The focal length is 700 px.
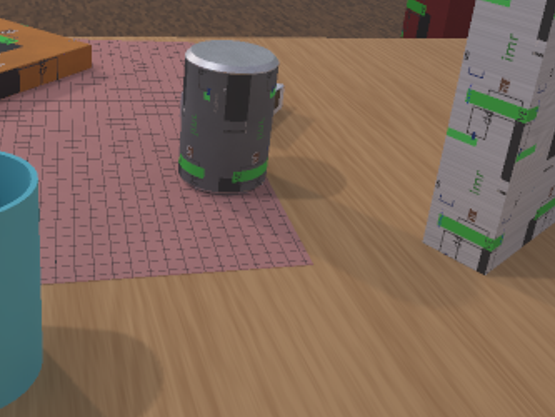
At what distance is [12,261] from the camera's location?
325 millimetres

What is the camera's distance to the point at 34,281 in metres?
0.349

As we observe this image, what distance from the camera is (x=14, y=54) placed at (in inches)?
28.15

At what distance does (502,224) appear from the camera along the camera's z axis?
49.1cm

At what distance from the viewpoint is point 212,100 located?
1.707 ft

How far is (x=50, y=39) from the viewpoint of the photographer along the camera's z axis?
771mm

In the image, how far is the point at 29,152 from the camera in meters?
0.592

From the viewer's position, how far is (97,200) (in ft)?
1.758
